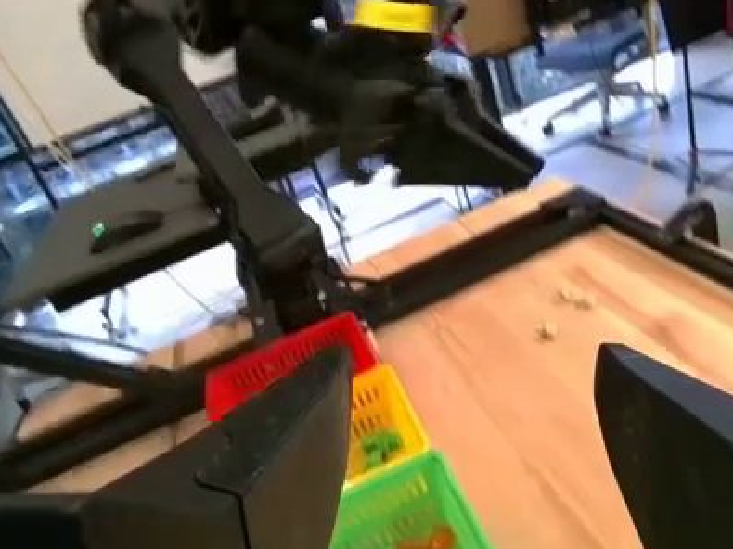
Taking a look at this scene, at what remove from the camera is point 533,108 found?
3.589 meters

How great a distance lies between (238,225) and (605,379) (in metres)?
0.529

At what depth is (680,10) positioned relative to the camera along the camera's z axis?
9.009 feet

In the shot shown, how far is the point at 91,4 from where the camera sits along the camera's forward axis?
0.564 metres

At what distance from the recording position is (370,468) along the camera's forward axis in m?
0.483

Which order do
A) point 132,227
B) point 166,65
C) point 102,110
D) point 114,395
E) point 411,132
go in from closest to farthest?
1. point 411,132
2. point 166,65
3. point 114,395
4. point 132,227
5. point 102,110

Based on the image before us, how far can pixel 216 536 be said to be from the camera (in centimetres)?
5.5

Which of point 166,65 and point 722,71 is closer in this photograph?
point 166,65

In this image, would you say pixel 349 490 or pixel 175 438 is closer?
pixel 349 490

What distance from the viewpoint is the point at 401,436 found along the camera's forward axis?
500 mm

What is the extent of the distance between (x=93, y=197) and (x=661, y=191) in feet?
7.213

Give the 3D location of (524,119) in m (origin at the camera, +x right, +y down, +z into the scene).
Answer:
(0.962, -0.943, 3.560)

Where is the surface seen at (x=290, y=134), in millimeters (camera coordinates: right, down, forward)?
(-124, -233, 1008)

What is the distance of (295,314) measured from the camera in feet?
2.135

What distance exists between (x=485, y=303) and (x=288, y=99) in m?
0.340

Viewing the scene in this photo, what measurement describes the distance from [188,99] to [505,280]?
0.382m

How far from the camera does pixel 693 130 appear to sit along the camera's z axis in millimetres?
2631

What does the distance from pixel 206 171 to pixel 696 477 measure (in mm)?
589

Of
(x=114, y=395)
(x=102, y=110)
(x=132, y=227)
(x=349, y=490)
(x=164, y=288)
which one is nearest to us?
(x=349, y=490)

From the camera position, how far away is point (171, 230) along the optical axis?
1.020 metres

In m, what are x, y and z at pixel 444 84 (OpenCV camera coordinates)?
(0.051, -0.124, 0.387)

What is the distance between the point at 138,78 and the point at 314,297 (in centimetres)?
27.5

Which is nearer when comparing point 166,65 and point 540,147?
point 166,65
